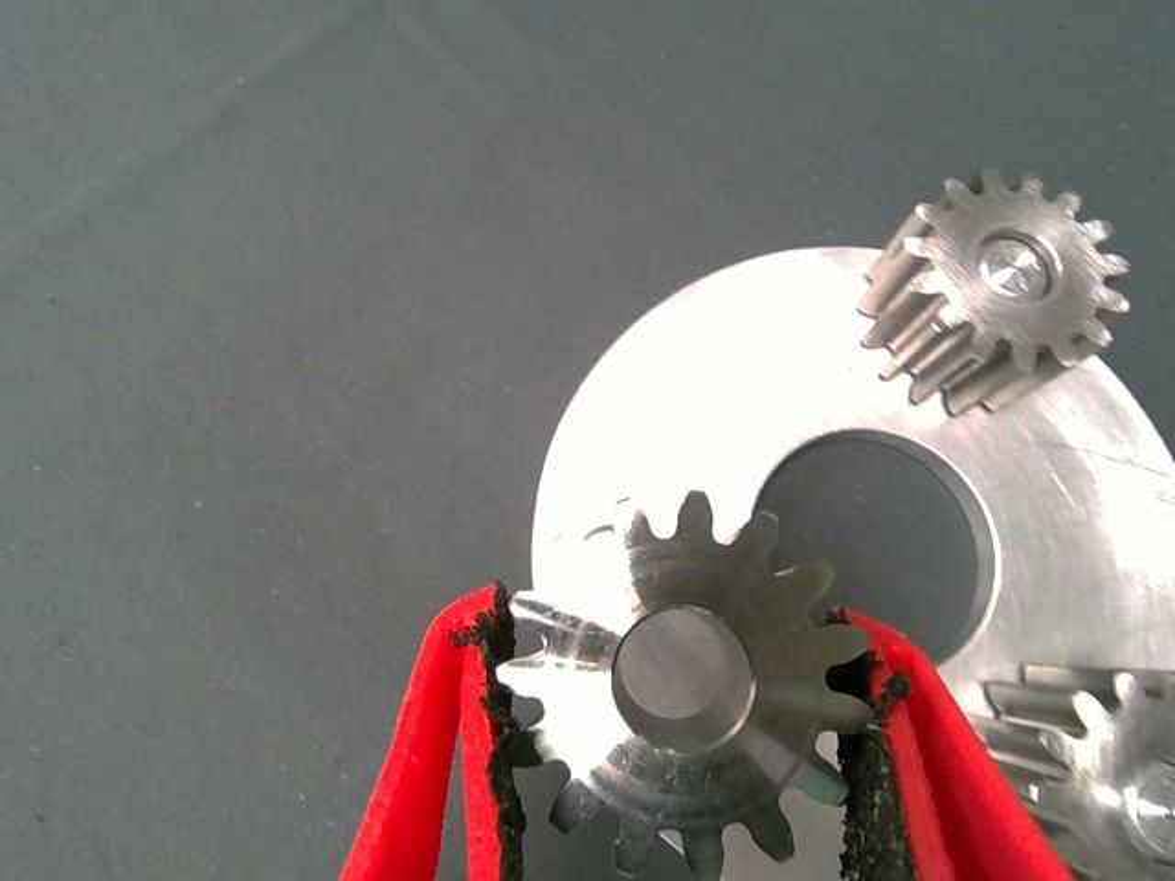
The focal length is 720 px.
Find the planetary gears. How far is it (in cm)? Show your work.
Position in the image: (694, 691)
Endpoints: (535, 747), (854, 628)
Size in pixels = √((854 − 535)² + (747 − 628)²) = 340 px
Physical size ≈ 3.7 cm
Distance = focal length × physical size ÷ size in pixels = 720 × 3.7 ÷ 340 = 7.8 cm
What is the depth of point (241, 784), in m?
0.135
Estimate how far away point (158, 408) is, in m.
0.155
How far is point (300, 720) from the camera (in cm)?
13.9
